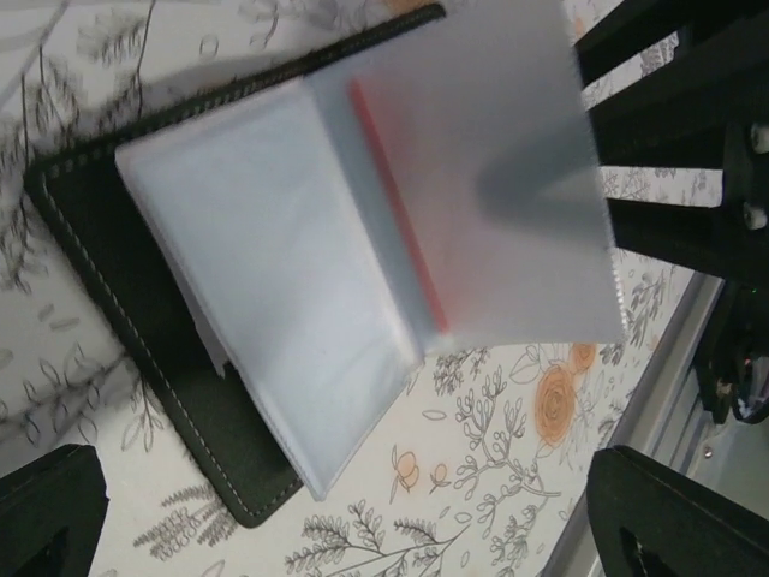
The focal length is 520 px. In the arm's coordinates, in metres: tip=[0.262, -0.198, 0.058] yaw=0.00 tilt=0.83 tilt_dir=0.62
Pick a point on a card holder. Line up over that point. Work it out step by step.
Card holder: pixel (75, 189)
Where the gripper would land: (223, 426)
Gap right in the image ≈ -0.035 m
Gap up in the image ≈ 0.056 m
Image right, in the arm's axes = (cos(yaw), sin(yaw)) = (cos(0.00), sin(0.00)) = (1.000, 0.000)
Image up, in the arm's axes = (-sin(yaw), cos(yaw)) = (0.000, 1.000)
Move = gap right × image right + gap up × image up = -0.035 × (1.000, 0.000) + 0.056 × (0.000, 1.000) = (-0.035, 0.056) m
Goal = tip + move = (0.262, -0.198) + (-0.035, 0.056) = (0.227, -0.142) m
Distance to move = √((-0.035)² + 0.056²) = 0.066 m
Lined up to begin with (within 0.02 m)? 0.066 ≥ 0.02, so no
